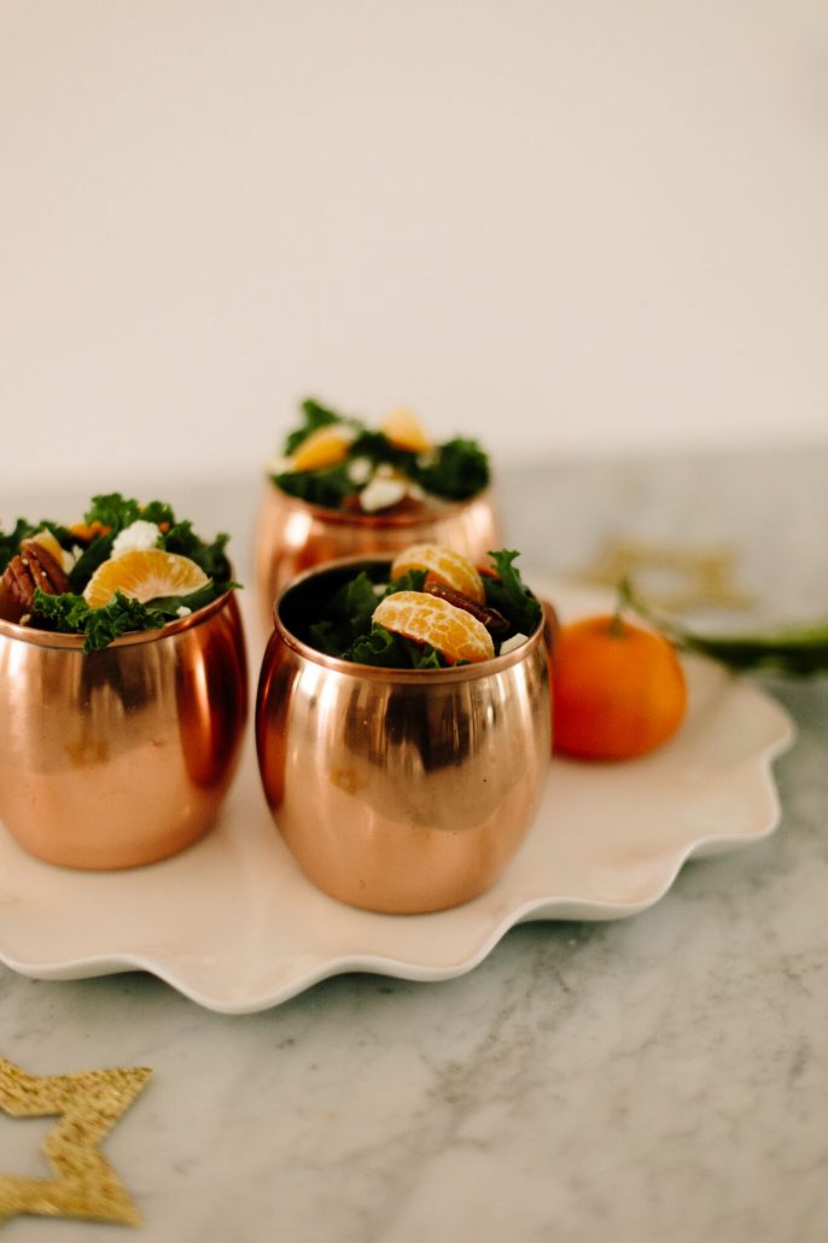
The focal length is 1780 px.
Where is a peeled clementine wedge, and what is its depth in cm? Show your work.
Pixel: (144, 577)
Endpoints: (86, 584), (203, 571)
Span in the image = sqrt((203 - 86)**2 + (584 - 571)**2) = 118 px
Physical span ~ 3.4 cm
Depth = focal length * physical span / span in the image = 1780 * 3.4 / 118 = 51.3 cm
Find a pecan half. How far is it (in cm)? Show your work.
Pixel: (468, 606)
Endpoints: (425, 582), (507, 628)
Span in the image = sqrt((507 - 425)**2 + (628 - 582)**2) = 94 px
Physical span ~ 2.7 cm
Depth = focal length * physical span / span in the image = 1780 * 2.7 / 94 = 51.1 cm
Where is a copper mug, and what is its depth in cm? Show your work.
Pixel: (398, 762)
Endpoints: (269, 648), (509, 857)
Span in the image = sqrt((509 - 269)**2 + (857 - 648)**2) = 318 px
Physical span ~ 9.1 cm
Depth = focal length * physical span / span in the image = 1780 * 9.1 / 318 = 50.9 cm
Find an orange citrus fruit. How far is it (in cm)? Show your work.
Pixel: (614, 690)
Endpoints: (601, 617), (625, 758)
Span in the image = sqrt((625 - 601)**2 + (758 - 617)**2) = 143 px
Physical span ~ 4.8 cm
Depth = focal length * physical span / span in the image = 1780 * 4.8 / 143 = 59.7 cm
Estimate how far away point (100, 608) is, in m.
0.49
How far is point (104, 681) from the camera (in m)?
0.50
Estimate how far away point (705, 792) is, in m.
0.59
